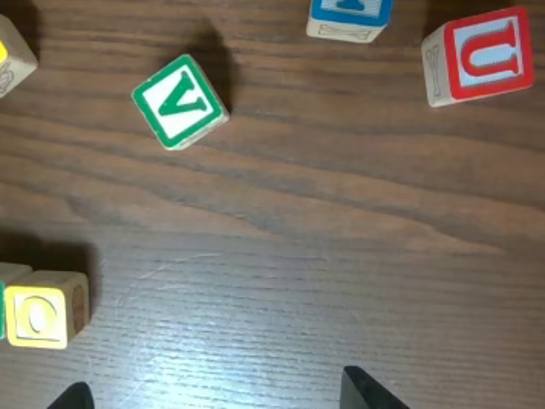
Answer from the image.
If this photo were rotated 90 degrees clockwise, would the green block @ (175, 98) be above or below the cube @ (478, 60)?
Above
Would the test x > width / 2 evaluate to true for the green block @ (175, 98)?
No
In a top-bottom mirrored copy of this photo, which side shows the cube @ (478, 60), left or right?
Right
